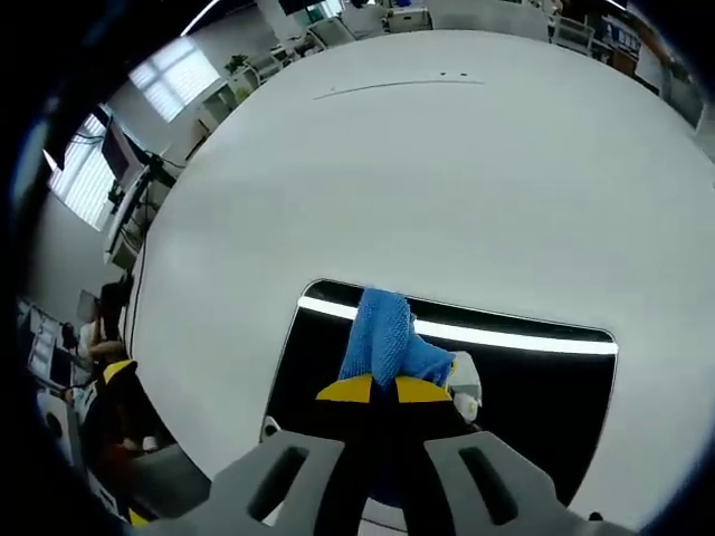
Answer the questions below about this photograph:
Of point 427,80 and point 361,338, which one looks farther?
point 427,80

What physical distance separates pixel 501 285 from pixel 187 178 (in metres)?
0.675

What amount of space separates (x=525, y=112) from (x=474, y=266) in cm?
25.1

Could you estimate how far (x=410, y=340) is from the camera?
0.114 meters

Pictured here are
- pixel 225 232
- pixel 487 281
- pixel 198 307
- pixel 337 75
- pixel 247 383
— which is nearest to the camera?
pixel 487 281

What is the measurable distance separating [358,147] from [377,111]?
0.294ft

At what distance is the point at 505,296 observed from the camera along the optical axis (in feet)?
0.442

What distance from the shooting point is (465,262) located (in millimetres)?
153

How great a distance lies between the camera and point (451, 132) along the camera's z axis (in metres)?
0.214

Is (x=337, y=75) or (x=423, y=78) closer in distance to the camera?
(x=423, y=78)

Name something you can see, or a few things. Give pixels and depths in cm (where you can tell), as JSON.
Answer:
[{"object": "blue cleaning cloth", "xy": [383, 335], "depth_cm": 11.3}, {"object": "rectangular mirror", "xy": [536, 385]}, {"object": "big round table", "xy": [447, 179], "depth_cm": 18.8}]

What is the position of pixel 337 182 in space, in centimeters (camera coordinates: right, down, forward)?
(-3.2, -9.0, 22.4)

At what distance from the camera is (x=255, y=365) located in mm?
169

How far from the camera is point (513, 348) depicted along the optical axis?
0.116 m

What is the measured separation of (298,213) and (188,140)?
400.1 cm

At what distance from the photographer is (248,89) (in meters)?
2.306

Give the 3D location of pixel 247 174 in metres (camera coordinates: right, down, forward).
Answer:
(-0.185, -0.146, 0.298)

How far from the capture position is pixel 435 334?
5.29 inches
